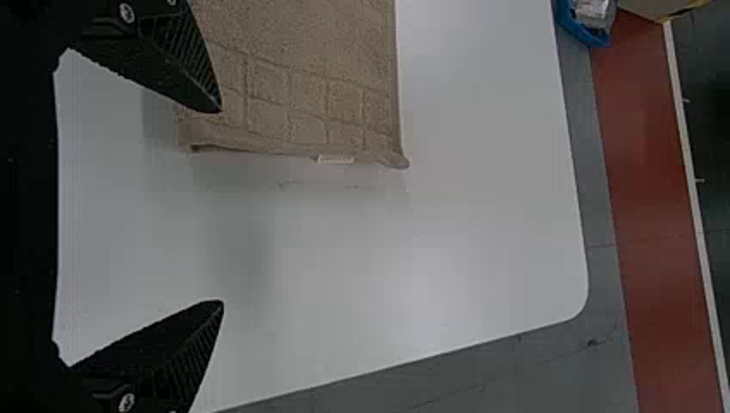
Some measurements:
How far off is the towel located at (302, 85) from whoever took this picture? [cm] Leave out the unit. 27.4
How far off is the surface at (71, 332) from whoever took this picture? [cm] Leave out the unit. 19.8
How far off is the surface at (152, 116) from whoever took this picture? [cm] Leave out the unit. 22.8
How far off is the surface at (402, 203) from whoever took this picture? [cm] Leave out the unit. 30.4
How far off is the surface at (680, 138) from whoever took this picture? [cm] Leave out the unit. 228.8
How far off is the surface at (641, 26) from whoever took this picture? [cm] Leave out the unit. 222.7
